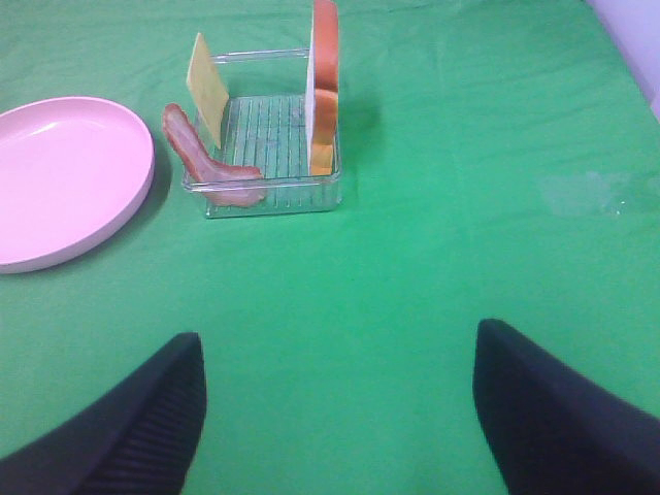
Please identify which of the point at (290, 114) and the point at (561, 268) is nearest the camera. The point at (561, 268)
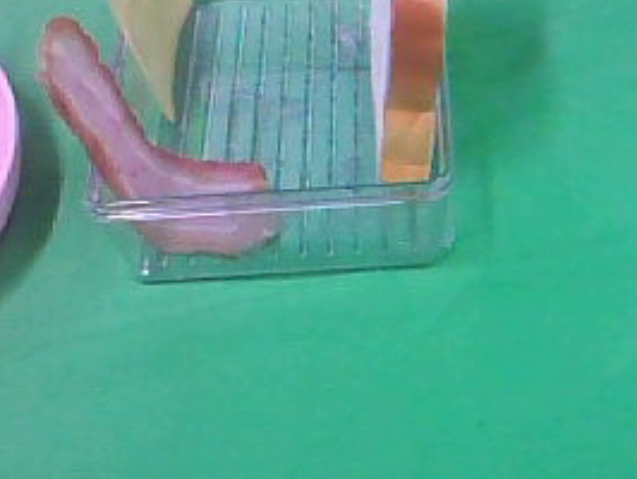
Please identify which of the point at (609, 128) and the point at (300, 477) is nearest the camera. The point at (300, 477)
